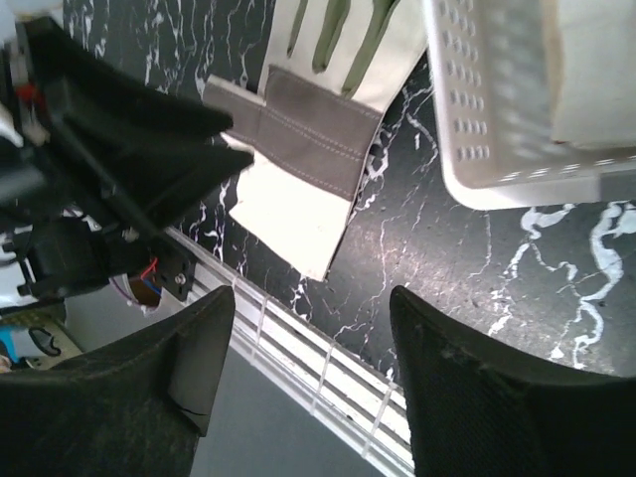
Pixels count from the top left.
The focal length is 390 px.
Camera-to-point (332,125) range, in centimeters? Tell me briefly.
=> Close to 31.4 centimetres.
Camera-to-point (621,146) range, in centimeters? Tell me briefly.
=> Close to 19.1 centimetres.
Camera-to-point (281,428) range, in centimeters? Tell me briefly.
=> Close to 44.4 centimetres.
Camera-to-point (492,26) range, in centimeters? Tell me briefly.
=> Close to 24.1 centimetres.
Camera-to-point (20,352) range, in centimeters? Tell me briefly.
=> Close to 65.4 centimetres.
